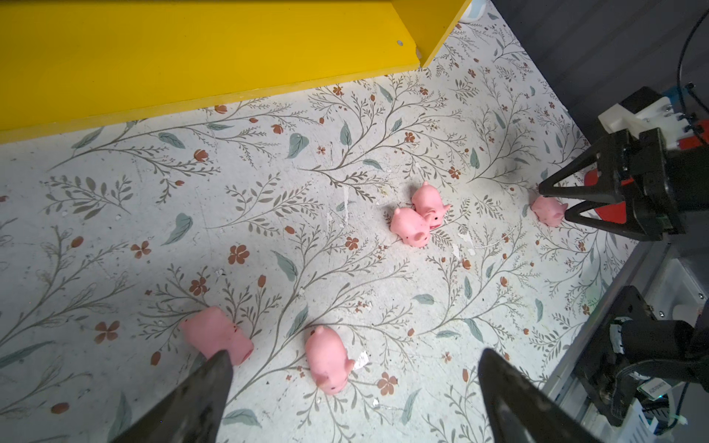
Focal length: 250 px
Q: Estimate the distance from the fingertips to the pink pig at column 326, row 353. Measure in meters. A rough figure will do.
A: 0.11 m
